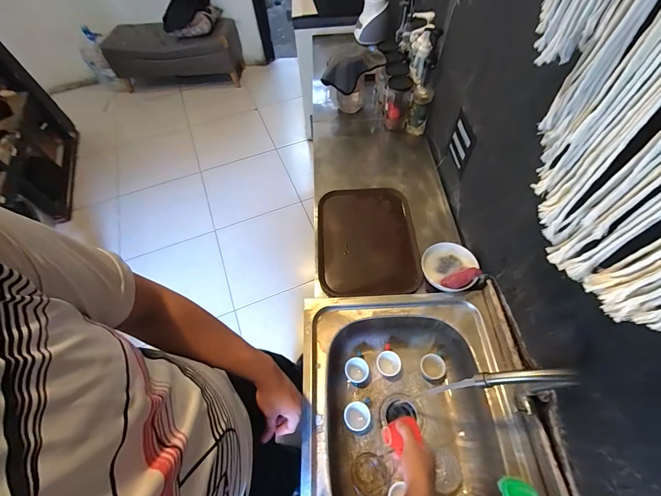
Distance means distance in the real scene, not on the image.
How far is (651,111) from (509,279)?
1.453 ft

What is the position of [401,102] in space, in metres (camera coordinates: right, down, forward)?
(0.280, -0.576, 1.173)

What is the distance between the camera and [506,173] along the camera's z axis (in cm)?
71.5

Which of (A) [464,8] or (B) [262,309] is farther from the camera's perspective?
(B) [262,309]

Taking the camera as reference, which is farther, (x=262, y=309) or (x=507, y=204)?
(x=262, y=309)

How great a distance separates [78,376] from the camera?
21.9cm

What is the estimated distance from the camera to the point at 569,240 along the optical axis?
42.9 cm

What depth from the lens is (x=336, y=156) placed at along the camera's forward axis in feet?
3.750

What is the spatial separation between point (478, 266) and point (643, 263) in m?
0.502

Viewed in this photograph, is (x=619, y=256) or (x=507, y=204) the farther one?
(x=507, y=204)

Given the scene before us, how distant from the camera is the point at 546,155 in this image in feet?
1.490

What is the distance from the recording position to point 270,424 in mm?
566

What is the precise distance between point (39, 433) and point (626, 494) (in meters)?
0.696

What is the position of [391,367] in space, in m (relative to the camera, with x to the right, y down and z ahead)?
(0.164, 0.320, 0.794)

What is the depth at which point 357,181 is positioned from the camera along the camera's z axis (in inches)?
41.11

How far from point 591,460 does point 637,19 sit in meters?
0.622

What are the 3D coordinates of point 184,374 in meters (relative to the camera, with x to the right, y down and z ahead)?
(-0.179, 0.155, 0.363)

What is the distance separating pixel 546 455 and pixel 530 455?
60mm

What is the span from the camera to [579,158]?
40.8cm

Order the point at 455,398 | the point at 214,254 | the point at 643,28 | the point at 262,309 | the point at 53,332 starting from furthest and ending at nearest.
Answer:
the point at 214,254, the point at 262,309, the point at 455,398, the point at 643,28, the point at 53,332

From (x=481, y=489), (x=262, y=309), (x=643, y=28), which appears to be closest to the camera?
(x=643, y=28)

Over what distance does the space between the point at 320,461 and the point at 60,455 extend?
1.874 ft

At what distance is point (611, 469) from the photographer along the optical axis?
0.448 m
